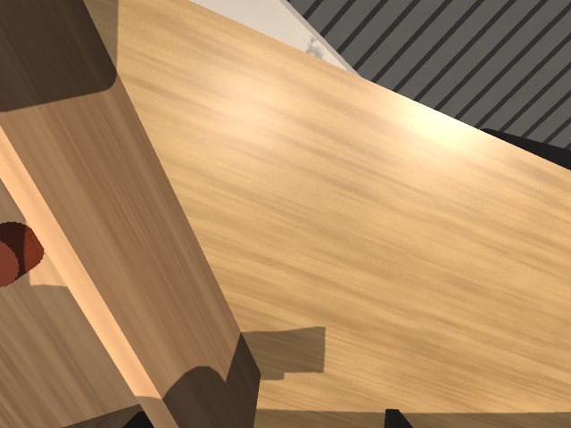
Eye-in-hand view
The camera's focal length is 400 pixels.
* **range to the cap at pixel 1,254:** 15.6 centimeters
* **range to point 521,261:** 16.8 centimeters
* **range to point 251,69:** 14.9 centimeters
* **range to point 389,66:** 79.0 centimeters
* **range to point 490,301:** 17.5 centimeters
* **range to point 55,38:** 12.0 centimeters
